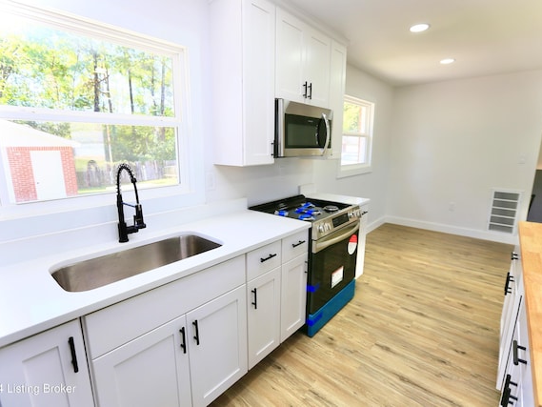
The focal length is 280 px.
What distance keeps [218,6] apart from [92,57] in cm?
84

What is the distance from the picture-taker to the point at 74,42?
1.45 metres

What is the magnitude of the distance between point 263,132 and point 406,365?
1880mm

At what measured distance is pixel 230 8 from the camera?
1.74 metres

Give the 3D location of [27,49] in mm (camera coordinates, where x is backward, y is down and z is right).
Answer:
(-1326, -731, -1154)

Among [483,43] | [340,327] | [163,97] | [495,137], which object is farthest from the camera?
[495,137]

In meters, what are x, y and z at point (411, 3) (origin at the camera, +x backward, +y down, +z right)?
(-1.96, -1.42, 1.00)

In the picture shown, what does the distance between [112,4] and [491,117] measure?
476cm

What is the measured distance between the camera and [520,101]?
3.76m

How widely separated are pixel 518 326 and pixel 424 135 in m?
4.02

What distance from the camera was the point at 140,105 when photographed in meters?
1.73

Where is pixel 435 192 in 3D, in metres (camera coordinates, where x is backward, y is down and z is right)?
(-4.63, -0.19, 2.76)

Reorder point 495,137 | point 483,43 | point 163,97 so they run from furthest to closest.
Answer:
point 495,137
point 483,43
point 163,97

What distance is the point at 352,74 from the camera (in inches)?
140

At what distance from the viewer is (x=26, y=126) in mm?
1340

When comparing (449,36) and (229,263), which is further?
(449,36)

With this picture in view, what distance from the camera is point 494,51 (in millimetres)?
2909

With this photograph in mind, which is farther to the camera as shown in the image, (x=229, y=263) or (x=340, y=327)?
(x=340, y=327)

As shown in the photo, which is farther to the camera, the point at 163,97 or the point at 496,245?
the point at 496,245

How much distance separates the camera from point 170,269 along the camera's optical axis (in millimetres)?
1213

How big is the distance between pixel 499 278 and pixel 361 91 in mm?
2805

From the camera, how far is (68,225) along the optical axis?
1445mm

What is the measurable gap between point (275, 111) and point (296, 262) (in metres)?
1.09
